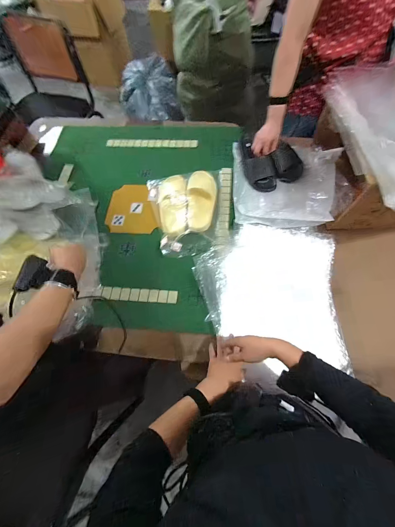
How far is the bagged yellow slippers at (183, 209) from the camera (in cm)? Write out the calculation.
Endpoints: (179, 174), (179, 257)
True size ≈ 28.8 cm
Apparent size = 257 − 174 = 83 px
Focal length ≈ 230 px
Distance = focal length × true size / apparent size = 230 × 28.8 / 83 = 79.8 cm
